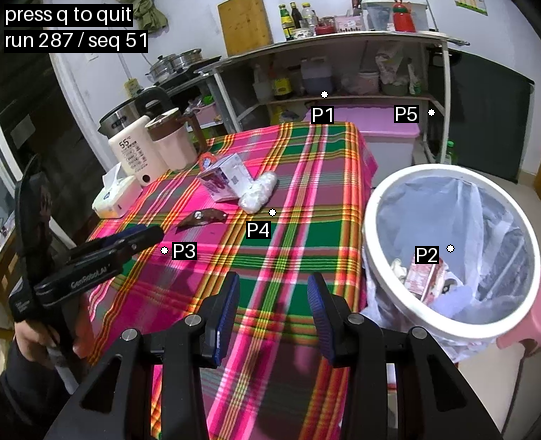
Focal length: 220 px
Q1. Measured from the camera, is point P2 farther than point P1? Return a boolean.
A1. false

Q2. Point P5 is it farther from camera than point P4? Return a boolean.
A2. true

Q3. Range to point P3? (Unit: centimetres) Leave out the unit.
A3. 28.4

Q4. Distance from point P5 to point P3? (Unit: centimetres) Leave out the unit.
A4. 130.3

